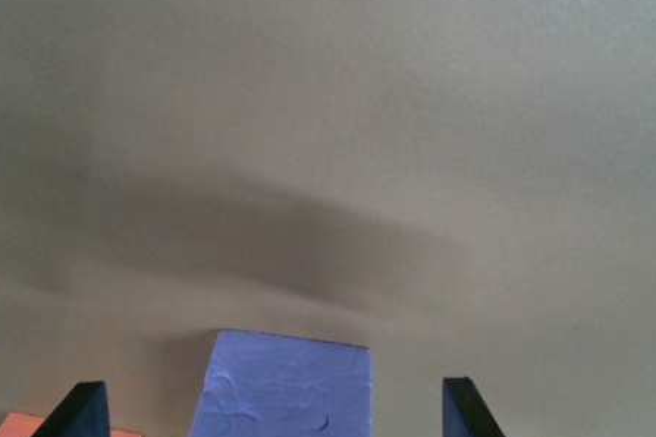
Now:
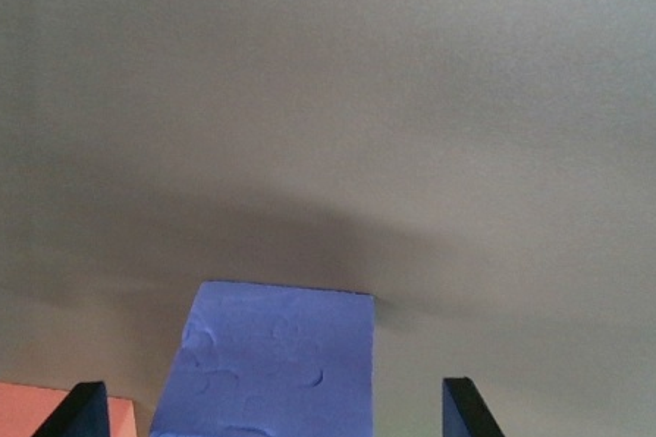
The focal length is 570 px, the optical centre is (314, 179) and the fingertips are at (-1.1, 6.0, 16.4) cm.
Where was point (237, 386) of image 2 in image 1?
[255, 428]
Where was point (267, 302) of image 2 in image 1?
[279, 352]
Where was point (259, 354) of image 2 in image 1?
[273, 399]
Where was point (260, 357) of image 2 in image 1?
[274, 402]
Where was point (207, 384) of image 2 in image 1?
[229, 426]
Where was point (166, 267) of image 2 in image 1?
[189, 315]
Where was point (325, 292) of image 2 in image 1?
[329, 345]
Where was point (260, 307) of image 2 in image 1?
[272, 356]
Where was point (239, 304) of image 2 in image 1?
[254, 352]
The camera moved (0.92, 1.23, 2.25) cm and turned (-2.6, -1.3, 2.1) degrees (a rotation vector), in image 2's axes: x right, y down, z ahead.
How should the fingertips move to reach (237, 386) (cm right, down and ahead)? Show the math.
Same point in image 1: (255, 428)
Lens distortion: small
With the camera's turn undone = (255, 428) rotated by (2.6, 1.3, -2.1) degrees = (278, 399)
Shift in x = 278 - 237 = 41 px
Pixels from centre = 278 - 314 = -36 px
Depth = (focal length · move right - pixels from centre · move ahead) / shift = (570 · 0.92 - (-36) · 2.25) / 41 = (524.4 - (-81)) / 41 = 605.4 / 41 = 14.8 cm
Right of the camera = (x - centre x) · depth / focal length = (237 - 314) · 14.8 / 570 = -2.0 cm
Down from the camera = (y - centre y) · depth / focal length = (386 - 179) · 14.8 / 570 = 5.4 cm
From the fingertips = (right, down, depth) - fingertips = (-2.0, 5.4, 14.8) - (-1.1, 6.0, 16.4) = (-0.9, -0.6, -1.6) cm
Between the fingers? yes
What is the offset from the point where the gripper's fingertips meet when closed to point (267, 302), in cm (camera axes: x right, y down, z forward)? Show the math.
Same point in image 1: (279, 352)
Lens distortion: small
With the camera's turn undone = (279, 352) rotated by (2.6, 1.3, -2.1) degrees = (298, 325)
Shift in x = 298 - 267 = 31 px
Pixels from centre = 298 - 314 = -16 px
Depth = (focal length · move right - pixels from centre · move ahead) / shift = (570 · 0.92 - (-16) · 2.25) / 31 = (524.4 - (-36)) / 31 = 560.4 / 31 = 18.1 cm
Right of the camera = (x - centre x) · depth / focal length = (267 - 314) · 18.1 / 570 = -1.5 cm
Down from the camera = (y - centre y) · depth / focal length = (302 - 179) · 18.1 / 570 = 3.9 cm
From the fingertips = (right, down, depth) - fingertips = (-1.5, 3.9, 18.1) - (-1.1, 6.0, 16.4) = (-0.4, -2.1, 1.7) cm
Between the fingers? no
